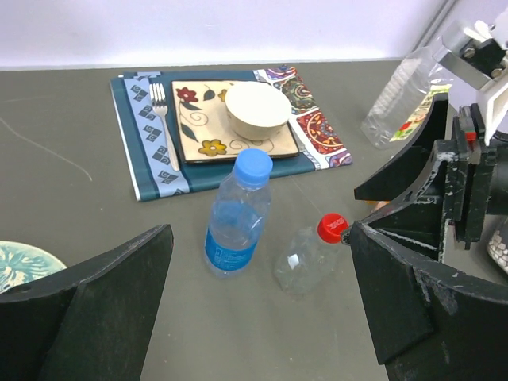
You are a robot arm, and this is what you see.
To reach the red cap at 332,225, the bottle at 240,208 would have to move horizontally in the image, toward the right.
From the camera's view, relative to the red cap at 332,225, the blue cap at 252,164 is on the left.
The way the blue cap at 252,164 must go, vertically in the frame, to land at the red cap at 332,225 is down.
